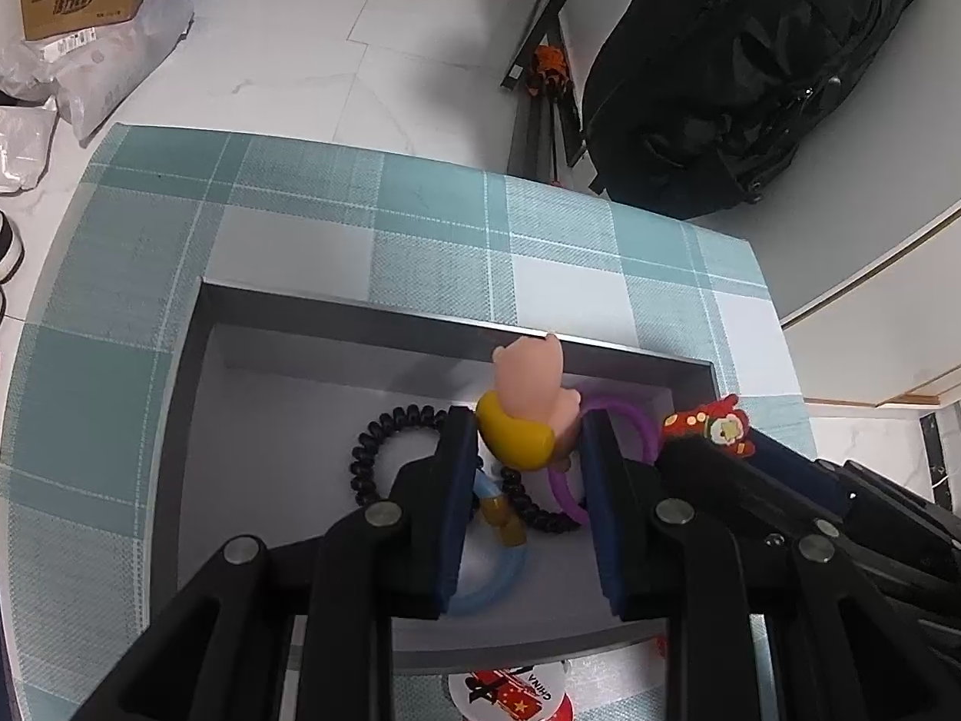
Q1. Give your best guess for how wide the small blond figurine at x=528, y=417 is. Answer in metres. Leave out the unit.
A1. 0.025

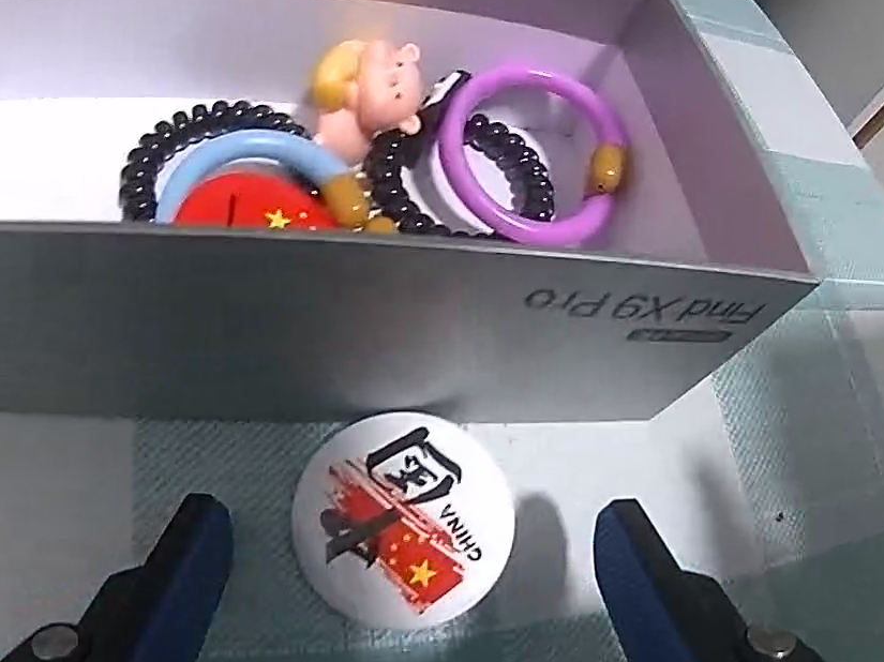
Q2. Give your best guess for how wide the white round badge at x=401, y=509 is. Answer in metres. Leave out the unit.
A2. 0.042

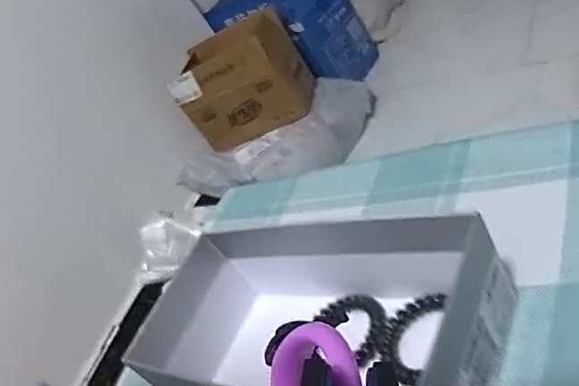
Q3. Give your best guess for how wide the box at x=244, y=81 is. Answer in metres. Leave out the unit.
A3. 0.288

